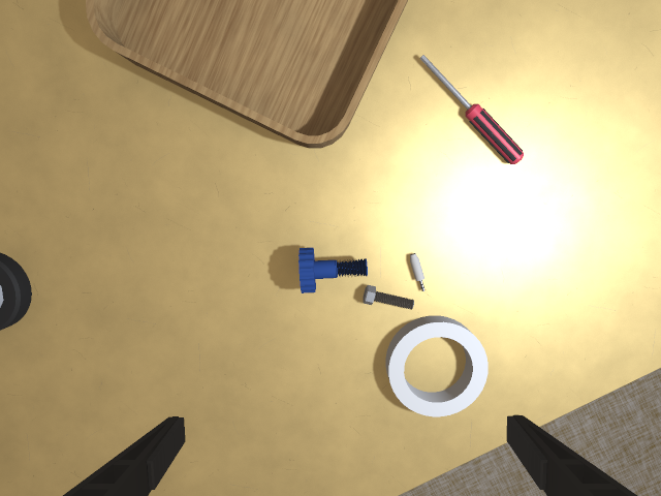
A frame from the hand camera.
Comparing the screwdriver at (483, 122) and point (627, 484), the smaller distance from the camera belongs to the screwdriver at (483, 122).
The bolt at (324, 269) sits 42.9 centimetres from the camera.
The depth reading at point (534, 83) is 43.7 centimetres.
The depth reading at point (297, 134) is 39.8 centimetres.
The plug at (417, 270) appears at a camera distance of 45.3 centimetres.
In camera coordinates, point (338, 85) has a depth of 43.3 centimetres.
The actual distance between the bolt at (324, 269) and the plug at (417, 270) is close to 10.4 centimetres.
